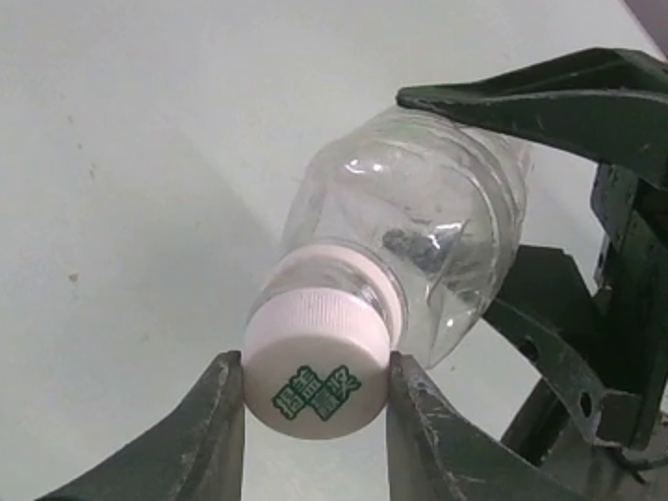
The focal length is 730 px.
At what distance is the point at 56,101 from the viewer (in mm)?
382

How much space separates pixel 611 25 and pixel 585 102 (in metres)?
0.478

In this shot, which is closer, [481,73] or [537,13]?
[481,73]

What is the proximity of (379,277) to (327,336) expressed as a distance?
29mm

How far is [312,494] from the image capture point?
39.2 centimetres

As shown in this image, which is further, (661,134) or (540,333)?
(540,333)

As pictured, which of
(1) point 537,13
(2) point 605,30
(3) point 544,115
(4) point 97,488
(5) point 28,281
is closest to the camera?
(4) point 97,488

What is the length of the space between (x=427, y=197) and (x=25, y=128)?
246 millimetres

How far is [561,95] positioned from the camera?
22.3cm

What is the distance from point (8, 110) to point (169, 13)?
113mm

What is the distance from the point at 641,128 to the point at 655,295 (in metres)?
0.051

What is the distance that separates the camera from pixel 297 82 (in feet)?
1.505

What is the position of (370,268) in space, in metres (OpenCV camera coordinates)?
(0.008, 0.004, 0.157)

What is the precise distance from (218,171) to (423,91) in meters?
0.178

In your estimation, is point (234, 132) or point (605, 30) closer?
point (234, 132)

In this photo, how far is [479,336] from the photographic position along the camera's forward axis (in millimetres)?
476

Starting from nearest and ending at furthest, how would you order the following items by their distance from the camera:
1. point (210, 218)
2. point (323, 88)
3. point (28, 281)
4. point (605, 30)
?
point (28, 281) < point (210, 218) < point (323, 88) < point (605, 30)

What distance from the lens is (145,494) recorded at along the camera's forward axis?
0.251 feet

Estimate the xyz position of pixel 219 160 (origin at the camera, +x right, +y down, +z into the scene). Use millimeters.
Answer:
(-66, -51, 418)

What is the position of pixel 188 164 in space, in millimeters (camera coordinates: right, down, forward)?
(-82, -48, 408)

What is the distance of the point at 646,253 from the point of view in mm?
224

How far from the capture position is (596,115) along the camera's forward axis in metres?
0.211

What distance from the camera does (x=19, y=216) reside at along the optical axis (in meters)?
0.358
